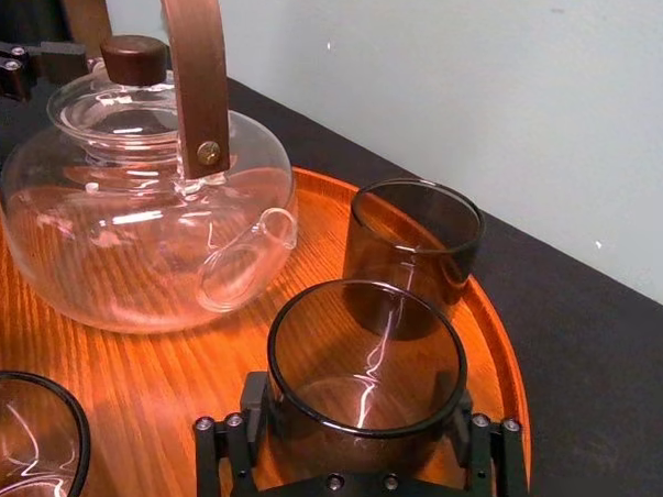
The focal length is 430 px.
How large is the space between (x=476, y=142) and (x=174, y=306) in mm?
270

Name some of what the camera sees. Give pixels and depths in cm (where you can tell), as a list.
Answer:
- glass [366, 364]
- tray [505, 364]: 20.5 cm

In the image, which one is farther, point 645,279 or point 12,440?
point 645,279

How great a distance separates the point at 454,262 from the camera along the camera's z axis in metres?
0.202

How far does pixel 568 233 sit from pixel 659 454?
0.549 ft

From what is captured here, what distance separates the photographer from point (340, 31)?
420mm

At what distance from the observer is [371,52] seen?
15.78 inches

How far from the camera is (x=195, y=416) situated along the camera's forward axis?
184 millimetres

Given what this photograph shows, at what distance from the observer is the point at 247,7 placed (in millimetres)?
512

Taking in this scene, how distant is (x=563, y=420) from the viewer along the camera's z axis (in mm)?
201

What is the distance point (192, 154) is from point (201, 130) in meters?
0.010

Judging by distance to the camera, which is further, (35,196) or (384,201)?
(384,201)

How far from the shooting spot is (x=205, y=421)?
15.0cm

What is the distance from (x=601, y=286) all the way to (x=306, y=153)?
0.269 metres

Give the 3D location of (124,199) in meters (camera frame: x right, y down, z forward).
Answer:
(-0.085, -0.020, 0.180)

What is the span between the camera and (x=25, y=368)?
0.195 m

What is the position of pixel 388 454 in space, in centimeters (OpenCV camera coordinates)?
(1.9, 6.8, 14.1)

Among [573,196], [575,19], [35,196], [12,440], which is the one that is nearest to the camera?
[12,440]
